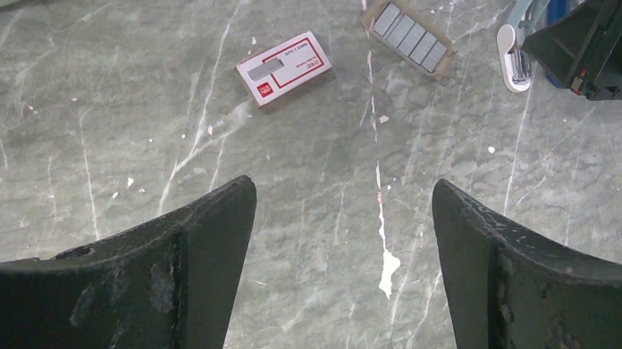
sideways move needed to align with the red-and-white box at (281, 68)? 5.6 centimeters left
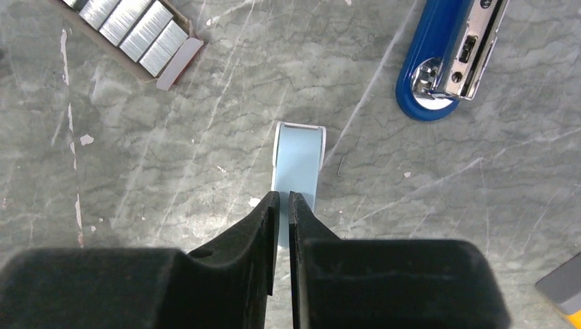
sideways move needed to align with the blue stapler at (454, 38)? 8.4 centimeters right
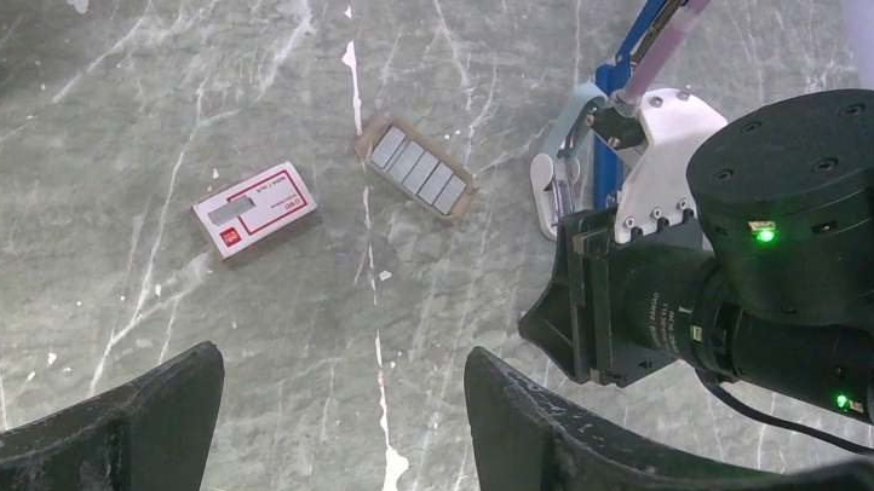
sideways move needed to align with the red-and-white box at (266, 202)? 5.5 centimeters left
